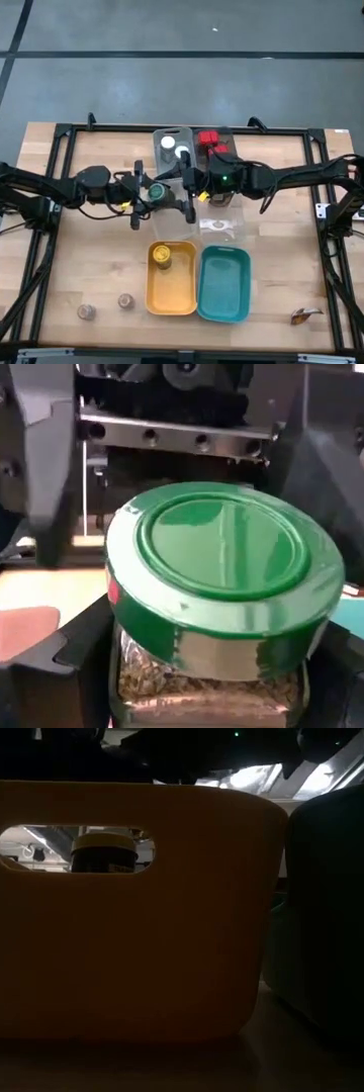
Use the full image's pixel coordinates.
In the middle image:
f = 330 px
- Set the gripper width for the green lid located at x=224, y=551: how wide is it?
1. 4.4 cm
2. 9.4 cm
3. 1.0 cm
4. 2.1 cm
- 1. 4.4 cm
